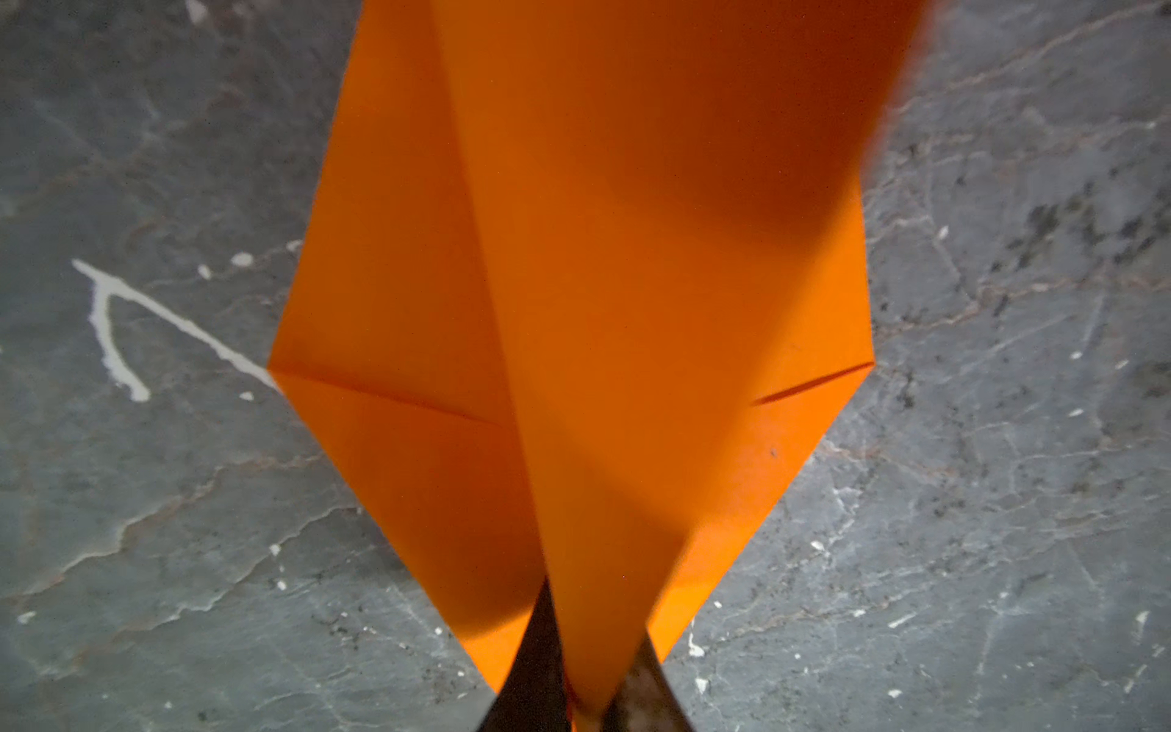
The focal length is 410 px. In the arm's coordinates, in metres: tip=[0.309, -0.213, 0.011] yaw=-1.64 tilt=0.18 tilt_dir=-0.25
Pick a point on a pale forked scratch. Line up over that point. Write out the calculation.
Pale forked scratch: at (111, 285)
Where the gripper would land: (580, 575)
Offset right in the image ≈ -0.083 m
Offset up in the image ≈ 0.065 m
Image right, in the arm's axes = (cos(yaw), sin(yaw)) = (cos(-1.64), sin(-1.64)) = (-0.069, -0.998)
Image up, in the arm's axes = (-sin(yaw), cos(yaw)) = (0.998, -0.069)
Move = offset right × image right + offset up × image up = -0.083 × (-0.069, -0.998) + 0.065 × (0.998, -0.069) = (0.071, 0.078) m
Goal = tip + move = (0.309, -0.213) + (0.071, 0.078) = (0.380, -0.135) m
Length of the move = √(0.071² + 0.078²) = 0.105 m
Lined up to begin with (within 0.02 m)? 0.105 ≥ 0.02, so no
